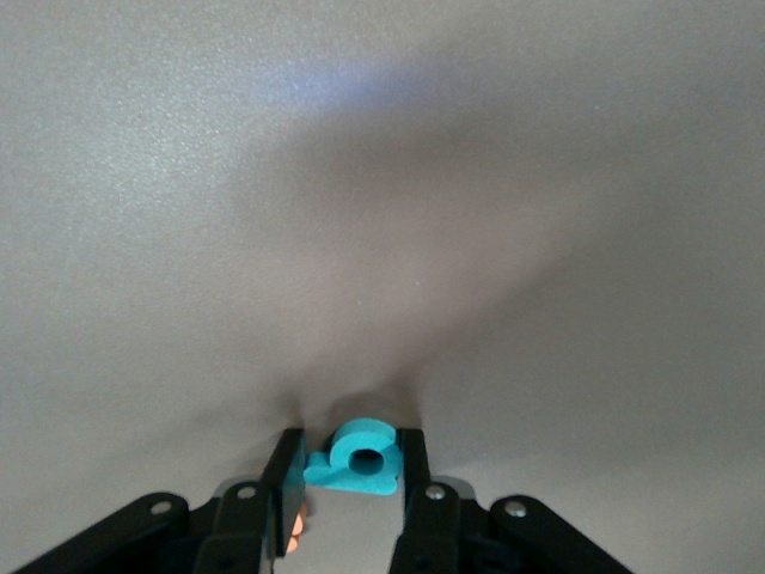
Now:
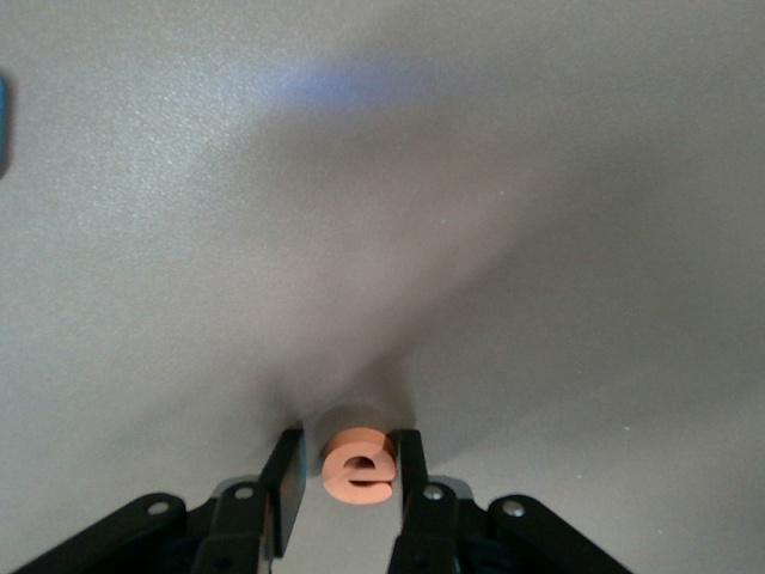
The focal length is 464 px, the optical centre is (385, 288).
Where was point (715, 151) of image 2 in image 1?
[627, 268]
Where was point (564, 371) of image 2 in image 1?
[469, 452]
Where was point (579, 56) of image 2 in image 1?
[500, 167]
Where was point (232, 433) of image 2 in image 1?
[146, 470]
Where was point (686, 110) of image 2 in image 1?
[601, 227]
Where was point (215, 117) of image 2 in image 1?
[148, 184]
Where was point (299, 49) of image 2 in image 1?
[231, 132]
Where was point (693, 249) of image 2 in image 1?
[602, 355]
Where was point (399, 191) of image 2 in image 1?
[318, 271]
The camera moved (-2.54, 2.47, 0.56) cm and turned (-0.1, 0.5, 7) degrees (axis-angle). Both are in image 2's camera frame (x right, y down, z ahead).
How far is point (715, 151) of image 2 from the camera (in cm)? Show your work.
Match in image 1: (627, 268)
Lens distortion: small
With the camera's turn undone = (627, 268) rotated by (0.1, -0.5, -7) degrees = (618, 238)
Parallax in x = 618 - 715 = -97 px
Pixels from centre = 618 - 385 = 233 px
Depth = (focal length · move right - pixels from centre · move ahead) / parallax = (464 · (-2.54) - 233 · 0.56) / (-97) = (-1178.56 - 130.48) / (-97) = -1309.04 / (-97) = 13.5 cm
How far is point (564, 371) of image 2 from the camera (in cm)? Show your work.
Match in image 1: (469, 452)
Lens distortion: small
With the camera's turn undone = (469, 452) rotated by (0.1, -0.5, -7) degrees = (484, 440)
Parallax in x = 484 - 564 = -80 px
Pixels from centre = 484 - 385 = 99 px
Depth = (focal length · move right - pixels from centre · move ahead) / parallax = (464 · (-2.54) - 99 · 0.56) / (-80) = (-1178.56 - 55.44) / (-80) = -1234 / (-80) = 15.4 cm
